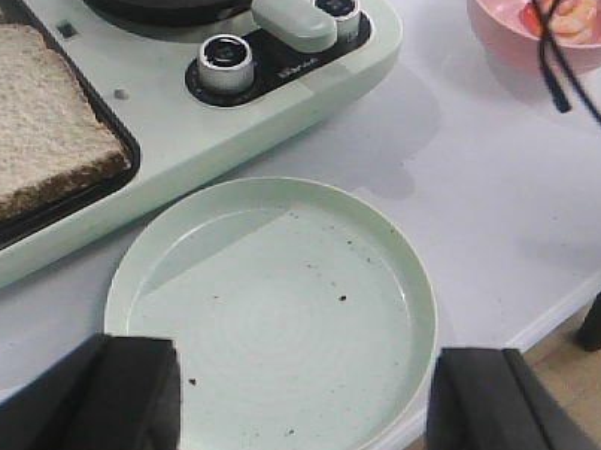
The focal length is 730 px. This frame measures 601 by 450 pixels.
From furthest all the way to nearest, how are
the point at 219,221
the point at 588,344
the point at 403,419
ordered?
the point at 588,344 → the point at 219,221 → the point at 403,419

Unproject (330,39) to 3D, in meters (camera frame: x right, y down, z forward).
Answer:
(0.017, -0.108, 0.425)

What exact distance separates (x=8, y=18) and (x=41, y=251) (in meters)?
0.17

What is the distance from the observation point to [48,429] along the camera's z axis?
0.282 ft

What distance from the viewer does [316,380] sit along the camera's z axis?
405 mm

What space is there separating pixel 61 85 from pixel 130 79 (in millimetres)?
42

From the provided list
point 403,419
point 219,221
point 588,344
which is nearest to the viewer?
point 403,419

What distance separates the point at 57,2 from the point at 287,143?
177 mm

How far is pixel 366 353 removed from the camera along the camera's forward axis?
415mm

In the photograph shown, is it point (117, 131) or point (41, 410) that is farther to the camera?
point (117, 131)

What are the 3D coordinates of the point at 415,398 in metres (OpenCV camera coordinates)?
(0.063, 0.096, 0.403)

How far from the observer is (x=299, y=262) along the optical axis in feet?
1.47

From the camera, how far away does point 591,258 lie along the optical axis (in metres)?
0.46

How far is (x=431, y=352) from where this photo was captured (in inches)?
15.86

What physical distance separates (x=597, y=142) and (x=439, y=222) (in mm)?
141

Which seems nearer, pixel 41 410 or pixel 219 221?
pixel 41 410

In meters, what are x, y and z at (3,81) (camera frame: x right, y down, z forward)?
(-0.173, -0.084, 0.431)

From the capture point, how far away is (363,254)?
452 millimetres

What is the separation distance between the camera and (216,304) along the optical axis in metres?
0.43

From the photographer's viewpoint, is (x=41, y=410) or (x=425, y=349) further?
(x=425, y=349)

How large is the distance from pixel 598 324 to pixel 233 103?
975 mm

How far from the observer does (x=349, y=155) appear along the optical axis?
0.50 meters

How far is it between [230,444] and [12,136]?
20.6 cm
